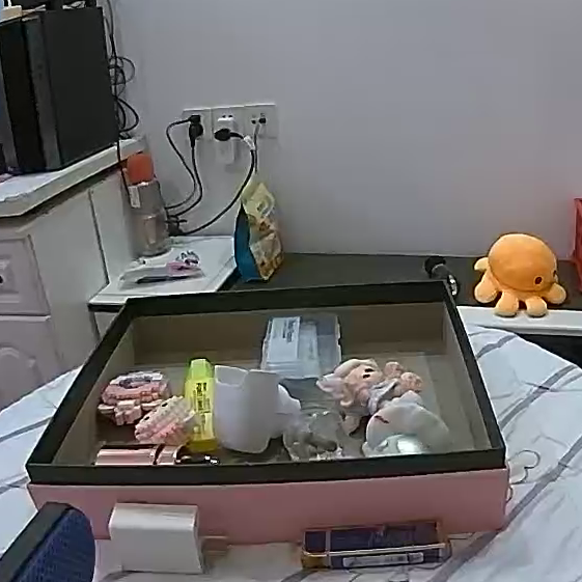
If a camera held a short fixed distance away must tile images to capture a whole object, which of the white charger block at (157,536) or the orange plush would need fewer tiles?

the white charger block

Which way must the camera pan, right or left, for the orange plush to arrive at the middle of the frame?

right

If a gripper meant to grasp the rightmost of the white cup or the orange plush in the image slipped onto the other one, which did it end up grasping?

the white cup

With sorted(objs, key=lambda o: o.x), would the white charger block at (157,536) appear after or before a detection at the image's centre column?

before

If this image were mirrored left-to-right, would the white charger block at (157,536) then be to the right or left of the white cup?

right

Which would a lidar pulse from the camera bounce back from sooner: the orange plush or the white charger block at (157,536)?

the white charger block

